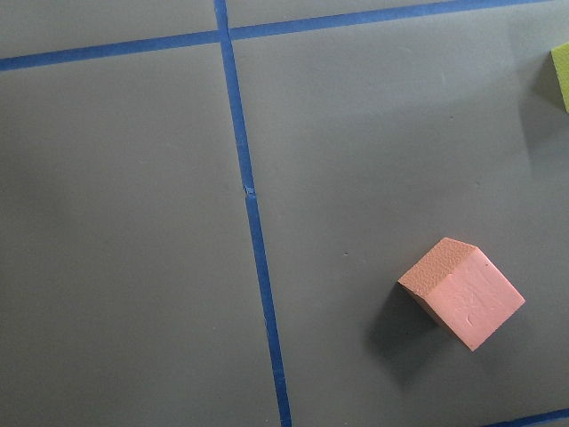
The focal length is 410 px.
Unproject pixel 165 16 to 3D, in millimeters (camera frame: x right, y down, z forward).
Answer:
(-99, -166, 343)

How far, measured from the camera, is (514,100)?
1.225 ft

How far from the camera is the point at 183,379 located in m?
0.366

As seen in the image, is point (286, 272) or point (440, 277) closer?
point (440, 277)

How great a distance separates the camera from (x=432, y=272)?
34.2cm

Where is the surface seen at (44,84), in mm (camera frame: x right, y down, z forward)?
(-197, -108, 339)

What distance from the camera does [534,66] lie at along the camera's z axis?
1.222 feet

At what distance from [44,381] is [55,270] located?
0.097 m

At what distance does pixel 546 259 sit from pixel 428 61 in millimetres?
214

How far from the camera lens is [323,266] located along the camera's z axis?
370 mm

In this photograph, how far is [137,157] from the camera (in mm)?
349

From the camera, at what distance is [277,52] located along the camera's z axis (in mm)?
353

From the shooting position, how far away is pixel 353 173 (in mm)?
366

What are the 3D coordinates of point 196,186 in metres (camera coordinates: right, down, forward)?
(-0.076, -0.025, 0.355)

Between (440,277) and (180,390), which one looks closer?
(440,277)

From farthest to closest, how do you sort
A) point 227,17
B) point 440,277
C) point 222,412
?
1. point 222,412
2. point 227,17
3. point 440,277

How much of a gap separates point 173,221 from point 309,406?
0.683 ft

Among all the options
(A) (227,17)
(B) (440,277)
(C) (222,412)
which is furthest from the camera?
(C) (222,412)

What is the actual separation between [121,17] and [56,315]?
25.6 cm

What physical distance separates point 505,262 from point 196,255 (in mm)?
282

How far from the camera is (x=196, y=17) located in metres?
0.345

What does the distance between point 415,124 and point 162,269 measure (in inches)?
10.07

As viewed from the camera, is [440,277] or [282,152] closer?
[440,277]
